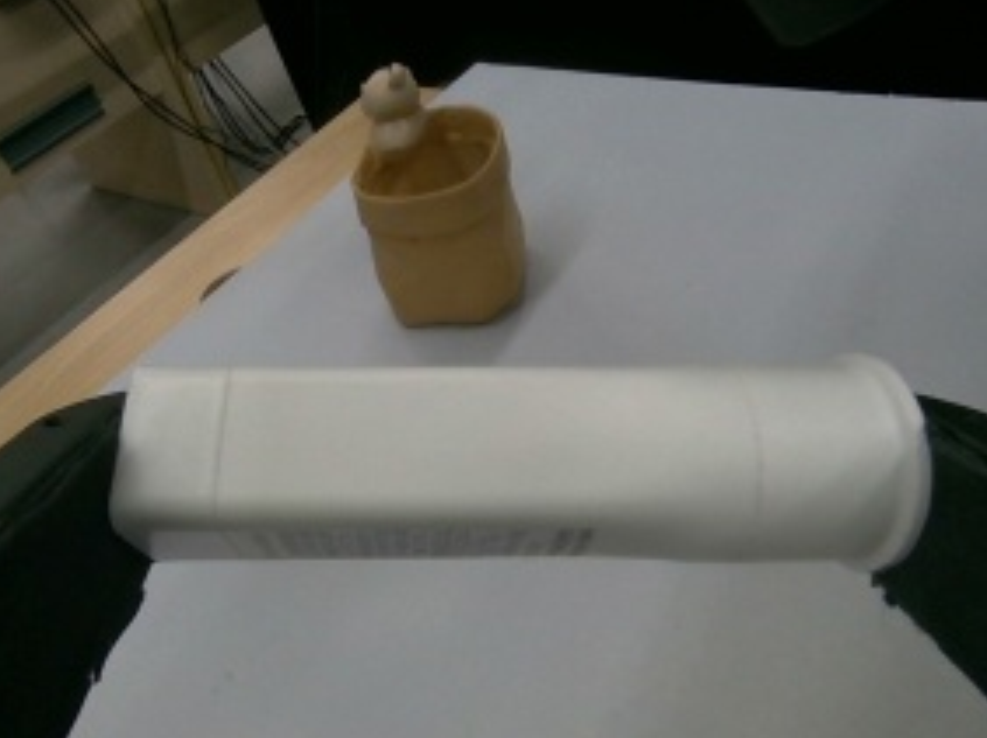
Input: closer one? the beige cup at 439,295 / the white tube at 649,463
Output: white tube
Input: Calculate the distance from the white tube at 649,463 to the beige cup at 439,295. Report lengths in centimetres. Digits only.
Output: 26.6
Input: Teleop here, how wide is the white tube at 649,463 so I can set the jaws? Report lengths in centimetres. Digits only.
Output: 2.0
